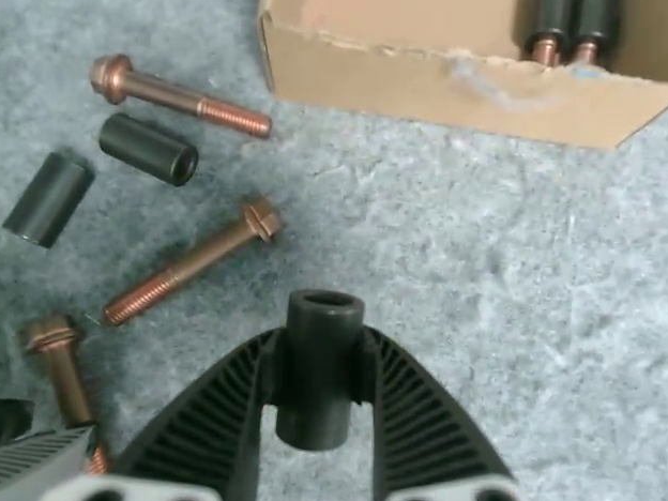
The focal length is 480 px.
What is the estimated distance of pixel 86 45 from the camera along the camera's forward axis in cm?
21.7

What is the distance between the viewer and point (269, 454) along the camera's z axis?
18.0 centimetres

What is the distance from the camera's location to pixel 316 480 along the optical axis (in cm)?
17.8

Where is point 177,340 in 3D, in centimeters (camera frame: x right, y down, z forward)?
(-6.1, 3.5, 18.9)

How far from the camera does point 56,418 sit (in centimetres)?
18.1

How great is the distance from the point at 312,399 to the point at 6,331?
0.450ft

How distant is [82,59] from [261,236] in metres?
0.116

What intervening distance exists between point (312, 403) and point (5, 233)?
6.04 inches

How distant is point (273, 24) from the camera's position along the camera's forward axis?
0.545 feet

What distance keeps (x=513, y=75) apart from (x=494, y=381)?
0.115m

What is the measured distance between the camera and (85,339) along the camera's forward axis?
0.618 ft

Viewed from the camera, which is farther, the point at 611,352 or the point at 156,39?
the point at 156,39

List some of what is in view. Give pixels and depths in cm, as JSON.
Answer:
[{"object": "upright black sleeve", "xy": [316, 358], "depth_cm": 12.1}, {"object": "cardboard box", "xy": [439, 84], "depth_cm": 18.2}]

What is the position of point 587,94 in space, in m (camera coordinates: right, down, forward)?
(0.093, -0.057, 0.176)

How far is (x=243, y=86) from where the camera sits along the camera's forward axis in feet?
0.706

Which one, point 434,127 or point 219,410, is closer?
point 219,410

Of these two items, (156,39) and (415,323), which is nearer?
(415,323)

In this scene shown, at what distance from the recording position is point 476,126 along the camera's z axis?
211mm
